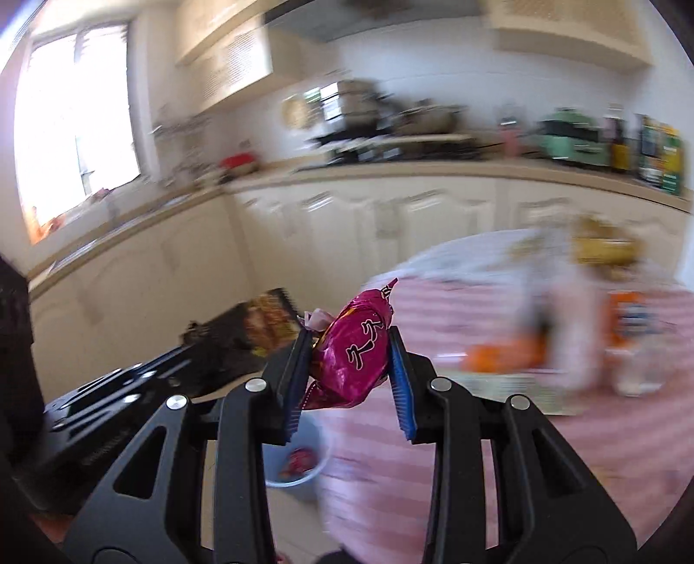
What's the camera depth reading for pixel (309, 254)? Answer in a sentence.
The camera sees pixel (309, 254) at a depth of 1173 mm.
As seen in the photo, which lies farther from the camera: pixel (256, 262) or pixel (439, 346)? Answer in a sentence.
As for pixel (256, 262) and pixel (439, 346), the farther away is pixel (256, 262).
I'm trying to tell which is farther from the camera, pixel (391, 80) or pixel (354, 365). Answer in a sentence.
Of pixel (391, 80) and pixel (354, 365), the one sitting further away is pixel (391, 80).
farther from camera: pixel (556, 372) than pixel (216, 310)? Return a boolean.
False
